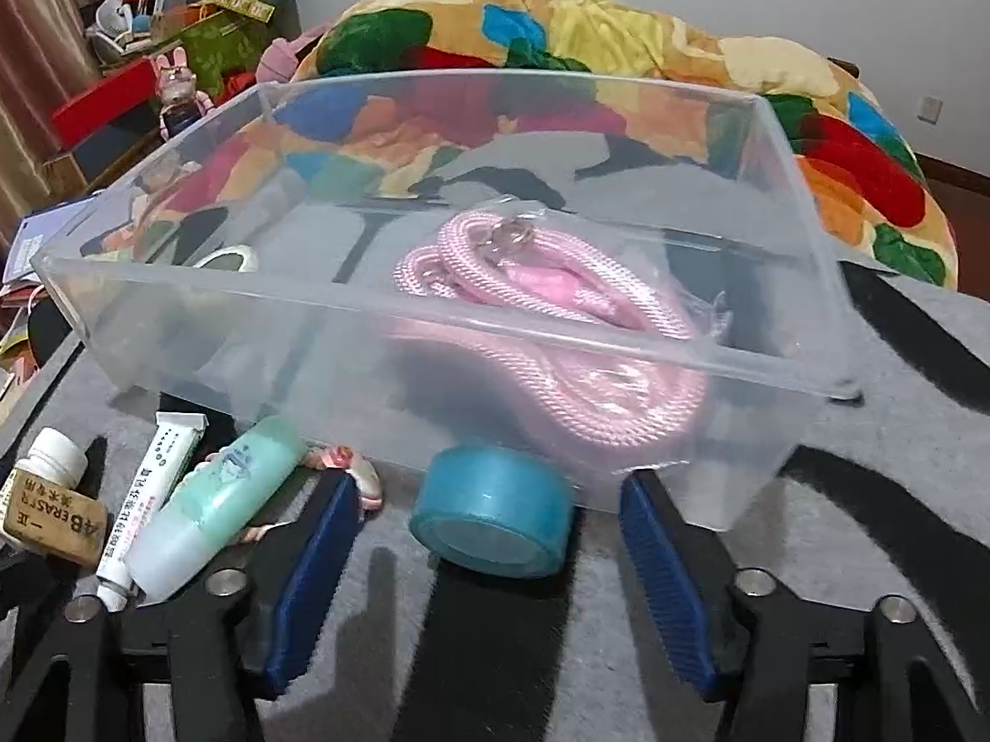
- In a horizontally mirrored copy of this shot, the blue tape roll sits on which side of the white tube, left or right?
= left
- If a robot told to pick up whichever of the blue tape roll or the white bottle at 53,455 is on the right grabbed the wrong one, which did it grab?
= the white bottle
- If depth is the z coordinate along the optical axis, pointing away from the lens, is the depth of the blue tape roll lower than that of the white tube?
= yes
- Would the white tube need a longer hook than the blue tape roll to pull it in to the camera?
= yes
